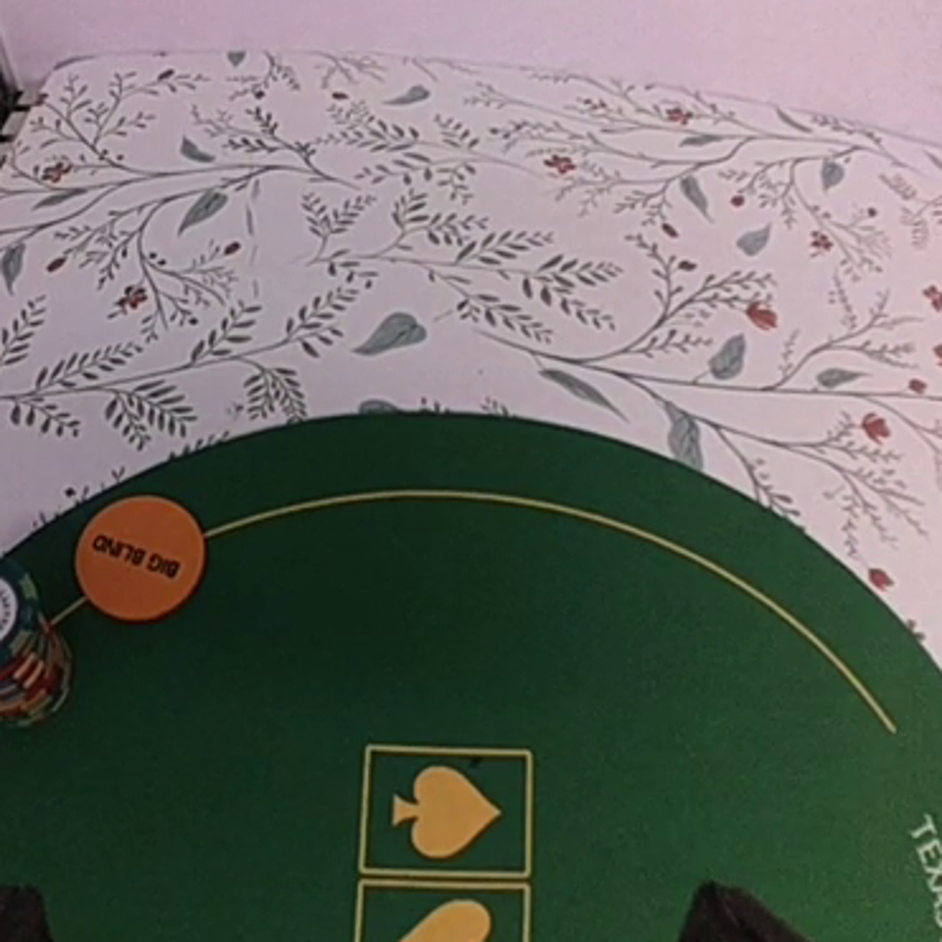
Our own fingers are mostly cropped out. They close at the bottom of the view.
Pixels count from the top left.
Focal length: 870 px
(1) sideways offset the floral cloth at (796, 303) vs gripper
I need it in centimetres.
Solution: right: 20.5 cm
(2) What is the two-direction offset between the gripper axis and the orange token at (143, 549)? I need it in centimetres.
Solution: left: 8.1 cm; down: 6.1 cm
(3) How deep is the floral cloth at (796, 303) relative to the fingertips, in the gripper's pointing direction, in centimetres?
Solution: 31.3 cm
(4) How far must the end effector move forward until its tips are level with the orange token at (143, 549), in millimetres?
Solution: 208 mm
